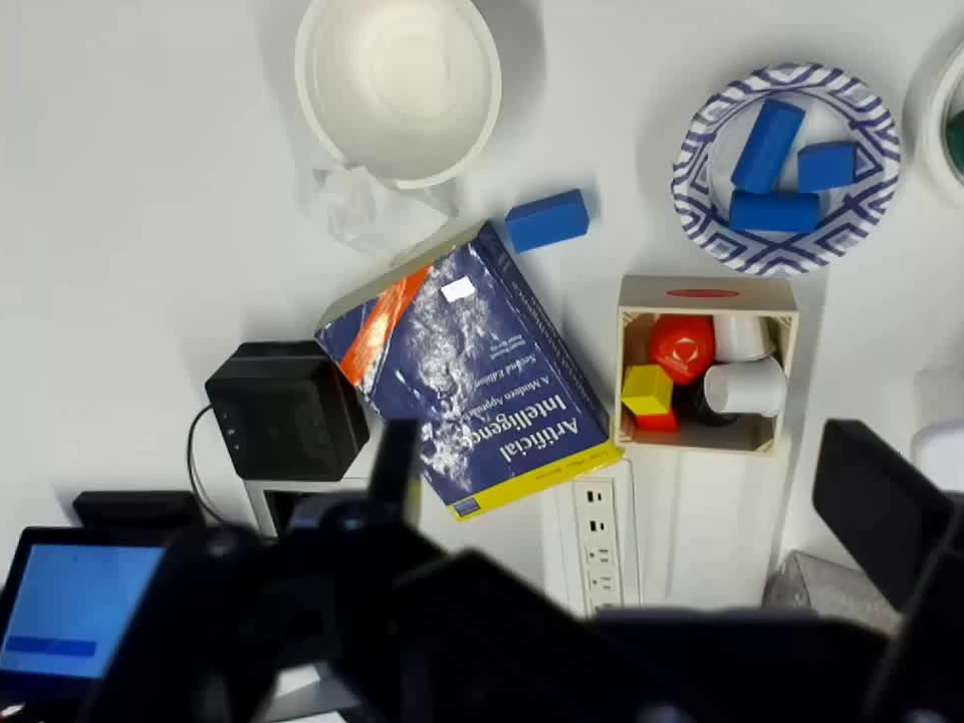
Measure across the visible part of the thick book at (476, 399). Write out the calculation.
Physical size ≈ 24.3 cm
Edges: (396, 269), (533, 492)
Size in pixels = √((533 - 396)² + (492 - 269)²) = 262 px
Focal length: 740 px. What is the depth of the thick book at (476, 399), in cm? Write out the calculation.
Distance = focal length × physical size / size in pixels = 740 × 24.3 / 262 = 68.6 cm
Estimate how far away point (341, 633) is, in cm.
11.7
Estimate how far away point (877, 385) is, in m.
0.630
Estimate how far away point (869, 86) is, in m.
0.521
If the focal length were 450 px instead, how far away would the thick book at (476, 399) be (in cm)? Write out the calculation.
Distance = focal length × physical size / size in pixels = 450 × 24.3 / 262 = 41.7 cm
